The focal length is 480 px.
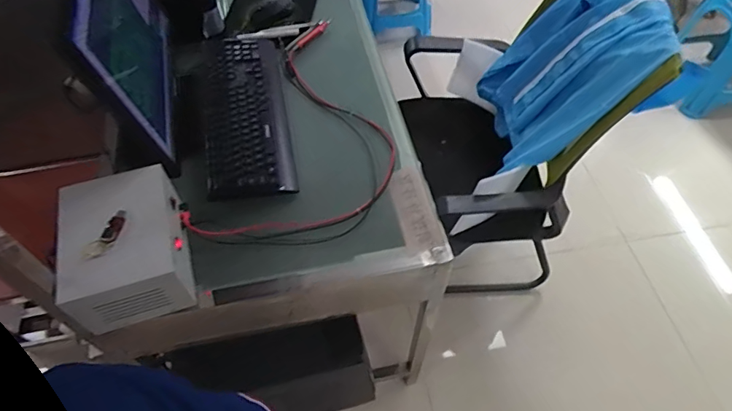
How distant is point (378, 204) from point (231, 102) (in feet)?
1.175

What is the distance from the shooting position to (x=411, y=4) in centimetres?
235.1

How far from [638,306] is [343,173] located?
1249 mm

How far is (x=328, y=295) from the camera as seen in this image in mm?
802

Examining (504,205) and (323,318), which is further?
(504,205)

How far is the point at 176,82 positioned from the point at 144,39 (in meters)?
0.142

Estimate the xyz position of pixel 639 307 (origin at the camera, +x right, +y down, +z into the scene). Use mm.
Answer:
(905, 336, 1590)

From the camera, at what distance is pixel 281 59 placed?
1.038 metres

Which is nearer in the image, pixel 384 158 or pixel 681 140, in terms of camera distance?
pixel 384 158

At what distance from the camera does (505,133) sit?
4.112 feet

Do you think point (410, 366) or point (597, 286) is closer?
point (410, 366)

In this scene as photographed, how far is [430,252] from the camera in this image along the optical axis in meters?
0.799

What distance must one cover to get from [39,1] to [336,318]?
3.400 feet

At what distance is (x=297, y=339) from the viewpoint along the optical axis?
910 millimetres

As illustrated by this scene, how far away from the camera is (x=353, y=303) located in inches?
33.64

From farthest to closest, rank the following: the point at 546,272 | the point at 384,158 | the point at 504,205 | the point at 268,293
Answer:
the point at 546,272 > the point at 504,205 > the point at 384,158 > the point at 268,293

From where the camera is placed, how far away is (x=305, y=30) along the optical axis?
109.3cm

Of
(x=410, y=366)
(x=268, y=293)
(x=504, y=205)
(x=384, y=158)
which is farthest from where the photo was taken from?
(x=410, y=366)

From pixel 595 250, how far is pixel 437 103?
0.746 metres

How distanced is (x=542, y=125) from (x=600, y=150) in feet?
3.826

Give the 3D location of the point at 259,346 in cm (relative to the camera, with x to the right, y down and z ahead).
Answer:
(-19.5, 26.0, 88.7)

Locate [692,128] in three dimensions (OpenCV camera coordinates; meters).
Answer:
(1.266, -0.298, 1.867)

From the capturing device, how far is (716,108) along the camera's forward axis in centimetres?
185.1
